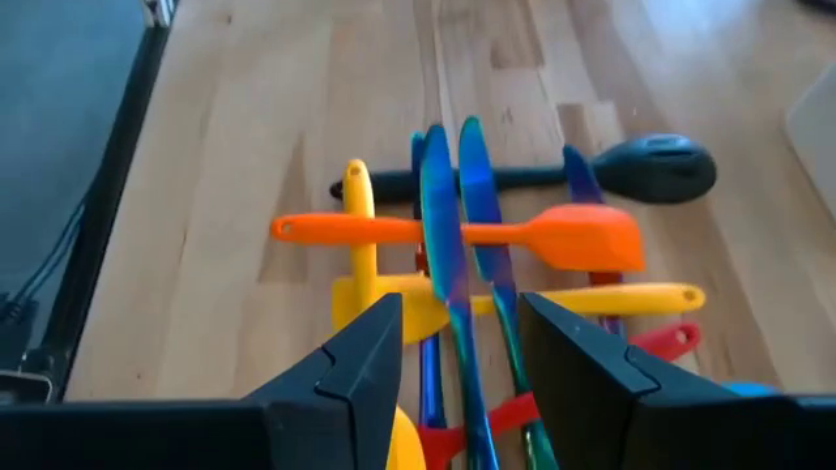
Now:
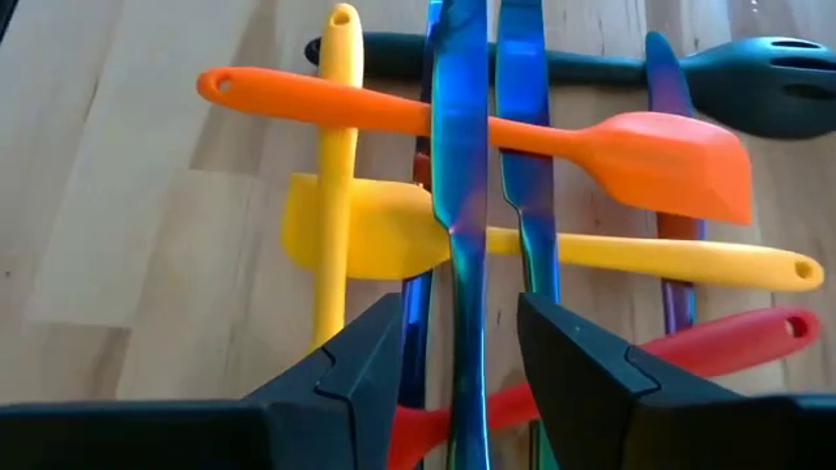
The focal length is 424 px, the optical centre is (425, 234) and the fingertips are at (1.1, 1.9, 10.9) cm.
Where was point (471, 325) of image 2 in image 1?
[469, 366]
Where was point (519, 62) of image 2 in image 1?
[475, 184]
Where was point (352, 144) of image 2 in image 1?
[373, 253]
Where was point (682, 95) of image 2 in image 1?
[593, 186]
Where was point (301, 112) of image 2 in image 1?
[338, 238]
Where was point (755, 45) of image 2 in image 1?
[638, 144]
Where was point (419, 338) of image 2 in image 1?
[436, 380]
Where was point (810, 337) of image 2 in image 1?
[696, 340]
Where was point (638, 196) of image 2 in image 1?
[566, 263]
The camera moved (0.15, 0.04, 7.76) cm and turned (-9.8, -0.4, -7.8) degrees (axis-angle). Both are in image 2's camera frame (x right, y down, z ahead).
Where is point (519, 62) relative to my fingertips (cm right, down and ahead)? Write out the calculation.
Same point in image 1: (475, 184)
Lens distortion: small
Corrected for the turn = (475, 184) rotated by (9.8, 0.4, 7.8) degrees = (491, 116)
Shift in y = 116 - 62 = 54 px
Pixels from centre = 116 - 234 = -118 px
Depth = (focal length * move down - pixels from centre * move ahead) / shift = (424 * 0.04 - (-118) * 7.76) / 54 = (16.96 - (-915.68)) / 54 = 932.64 / 54 = 17.3 cm
Right of the camera = (x - centre x) * depth / focal length = (519 - 425) * 17.3 / 424 = 3.8 cm
Down from the camera = (y - centre y) * depth / focal length = (62 - 234) * 17.3 / 424 = -7.0 cm
From the fingertips = (right, down, depth) - fingertips = (3.8, -7.0, 17.3) - (1.1, 1.9, 10.9) = (2.7, -8.9, 6.4) cm
Would the fingertips close on that exact spot? no
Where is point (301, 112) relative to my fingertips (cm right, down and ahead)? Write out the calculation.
Same point in image 1: (338, 238)
Lens distortion: small
Corrected for the turn = (338, 238) rotated by (9.8, 0.4, 7.8) degrees = (345, 153)
Shift in x = 345 - 301 = 44 px
Pixels from centre = 345 - 425 = -80 px
Depth = (focal length * move right - pixels from centre * move ahead) / shift = (424 * 0.15 - (-80) * 7.76) / 44 = (63.6 - (-620.8)) / 44 = 684.4 / 44 = 15.6 cm
Right of the camera = (x - centre x) * depth / focal length = (301 - 425) * 15.6 / 424 = -4.6 cm
Down from the camera = (y - centre y) * depth / focal length = (112 - 234) * 15.6 / 424 = -4.5 cm
From the fingertips = (right, down, depth) - fingertips = (-4.6, -4.5, 15.6) - (1.1, 1.9, 10.9) = (-5.7, -6.4, 4.7) cm
Would the fingertips close on that exact spot? no
